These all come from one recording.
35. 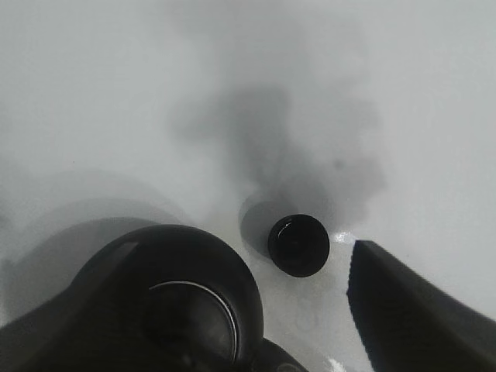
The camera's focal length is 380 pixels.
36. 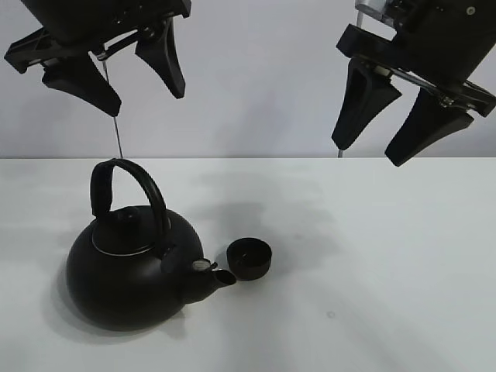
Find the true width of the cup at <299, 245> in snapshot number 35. 5.8 cm.
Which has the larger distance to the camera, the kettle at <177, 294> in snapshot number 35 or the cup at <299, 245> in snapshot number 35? The cup.
